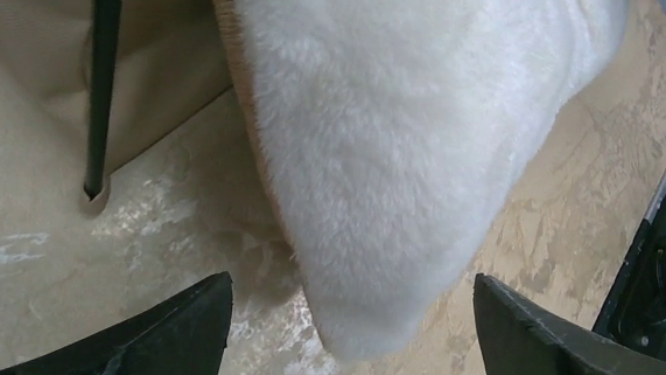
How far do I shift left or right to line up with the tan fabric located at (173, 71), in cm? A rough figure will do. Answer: Left by 7 centimeters.
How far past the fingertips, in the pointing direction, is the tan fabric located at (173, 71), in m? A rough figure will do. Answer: 0.08 meters.
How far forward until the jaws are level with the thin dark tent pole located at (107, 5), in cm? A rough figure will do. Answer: 3 centimeters.
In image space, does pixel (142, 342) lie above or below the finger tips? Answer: Below.
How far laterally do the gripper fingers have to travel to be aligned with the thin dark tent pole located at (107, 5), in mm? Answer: Left by 60 millimeters.
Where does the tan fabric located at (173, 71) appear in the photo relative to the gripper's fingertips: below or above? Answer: Above.
